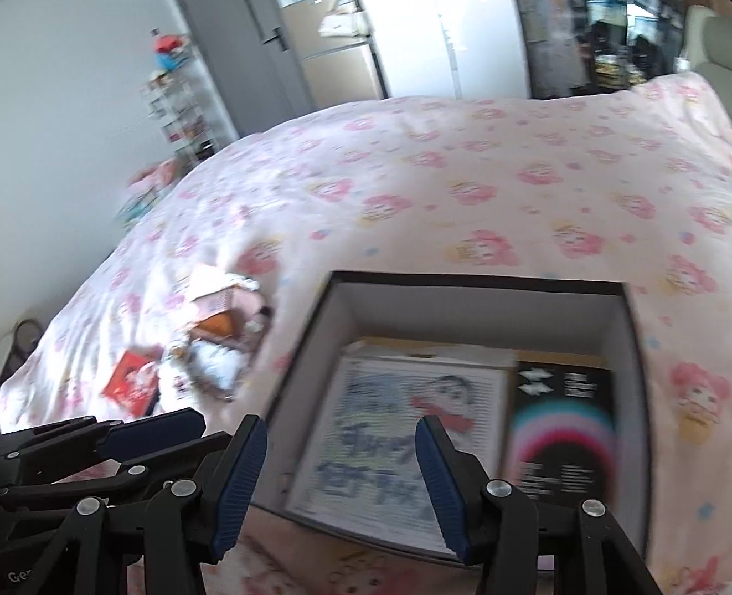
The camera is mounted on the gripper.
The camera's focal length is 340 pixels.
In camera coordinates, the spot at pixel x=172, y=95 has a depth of 184 cm.
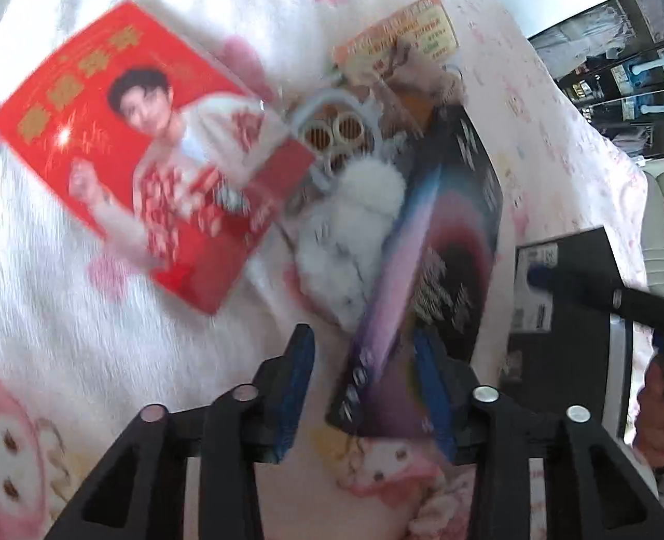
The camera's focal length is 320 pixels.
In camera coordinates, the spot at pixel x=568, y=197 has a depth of 46 cm.
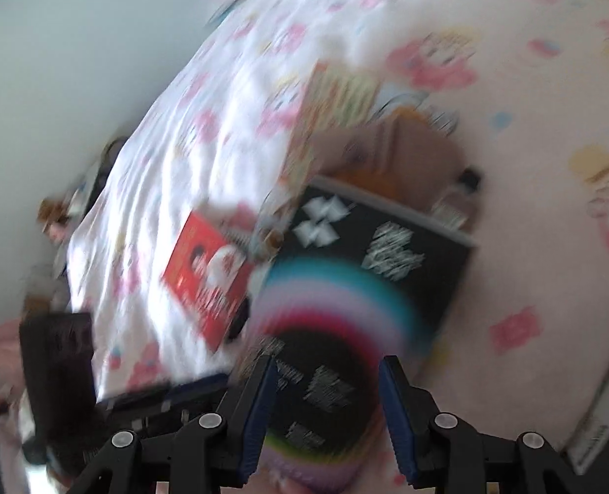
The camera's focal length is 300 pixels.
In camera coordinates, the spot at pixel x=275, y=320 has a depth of 17 cm.
